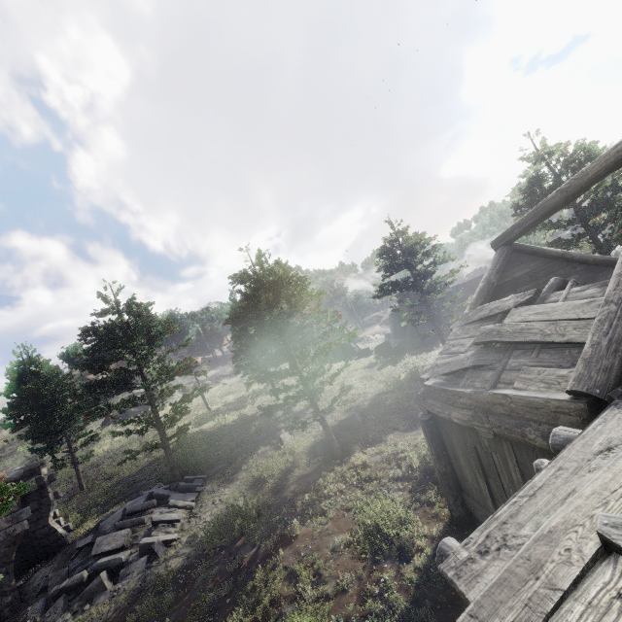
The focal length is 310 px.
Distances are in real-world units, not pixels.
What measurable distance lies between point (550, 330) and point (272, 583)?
8.81 meters

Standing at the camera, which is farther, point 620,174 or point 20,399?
point 20,399

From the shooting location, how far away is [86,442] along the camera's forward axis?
21062 mm

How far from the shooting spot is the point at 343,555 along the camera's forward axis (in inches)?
312

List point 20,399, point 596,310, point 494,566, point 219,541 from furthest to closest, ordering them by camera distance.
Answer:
point 20,399 > point 219,541 > point 596,310 > point 494,566

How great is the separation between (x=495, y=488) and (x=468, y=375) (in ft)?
7.51

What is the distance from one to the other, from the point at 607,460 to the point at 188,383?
59.1 meters

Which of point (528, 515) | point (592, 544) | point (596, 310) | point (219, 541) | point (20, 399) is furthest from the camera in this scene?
point (20, 399)

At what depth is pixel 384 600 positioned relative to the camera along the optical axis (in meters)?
6.46

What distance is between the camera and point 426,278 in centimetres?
2212

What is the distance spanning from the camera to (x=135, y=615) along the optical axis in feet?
29.3

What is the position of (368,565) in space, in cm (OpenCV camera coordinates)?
(137, 604, 739)

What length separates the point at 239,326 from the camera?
49.2ft

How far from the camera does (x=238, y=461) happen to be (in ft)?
54.3

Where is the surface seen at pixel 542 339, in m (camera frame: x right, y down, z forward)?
(3.83, 0.47, 5.14)

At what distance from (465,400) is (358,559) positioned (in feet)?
16.2

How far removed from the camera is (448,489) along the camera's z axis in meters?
7.98

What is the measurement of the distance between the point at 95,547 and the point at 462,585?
49.1ft

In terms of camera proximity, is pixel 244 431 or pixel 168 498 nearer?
pixel 168 498

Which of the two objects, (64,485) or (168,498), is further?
(64,485)

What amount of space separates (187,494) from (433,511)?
1127 cm

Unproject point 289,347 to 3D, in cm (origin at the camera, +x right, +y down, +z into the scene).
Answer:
(-93, 155, 1322)

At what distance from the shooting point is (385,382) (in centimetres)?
2295
